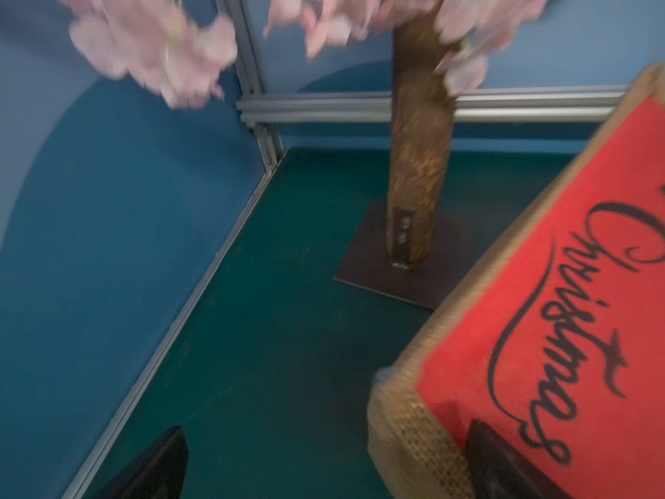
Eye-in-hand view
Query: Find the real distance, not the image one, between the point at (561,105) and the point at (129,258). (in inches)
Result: About 22 in
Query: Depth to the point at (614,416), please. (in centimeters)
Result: About 9 cm
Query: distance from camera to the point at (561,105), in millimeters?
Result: About 379 mm
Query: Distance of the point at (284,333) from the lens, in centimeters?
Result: About 30 cm
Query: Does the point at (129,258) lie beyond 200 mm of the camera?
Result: Yes
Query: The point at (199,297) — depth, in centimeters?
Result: About 35 cm
